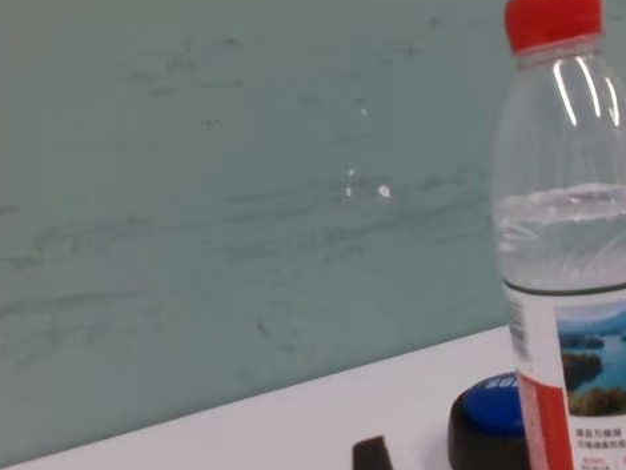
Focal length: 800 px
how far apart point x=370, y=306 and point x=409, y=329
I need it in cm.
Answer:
3.7 centimetres
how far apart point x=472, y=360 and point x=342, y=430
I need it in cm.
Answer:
12.3 centimetres
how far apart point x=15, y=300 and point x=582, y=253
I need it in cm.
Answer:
37.7 centimetres
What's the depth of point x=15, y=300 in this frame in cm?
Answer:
51.7 centimetres
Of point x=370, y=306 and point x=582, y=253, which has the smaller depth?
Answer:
Point x=582, y=253
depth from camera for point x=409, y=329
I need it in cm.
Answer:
59.4 centimetres
